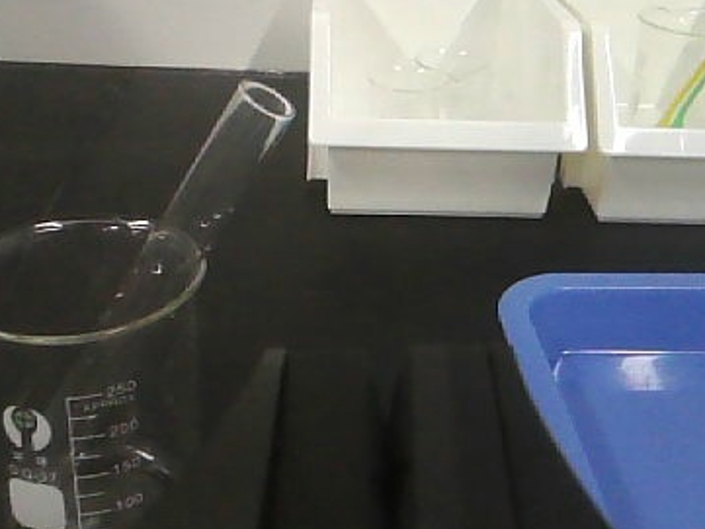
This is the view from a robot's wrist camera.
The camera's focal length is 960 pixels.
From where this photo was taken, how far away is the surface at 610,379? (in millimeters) 430
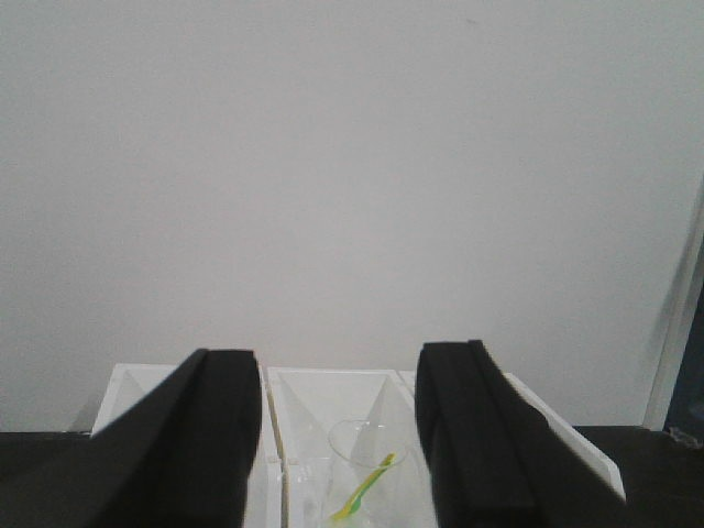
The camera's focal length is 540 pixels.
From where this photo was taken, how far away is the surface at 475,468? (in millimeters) 81
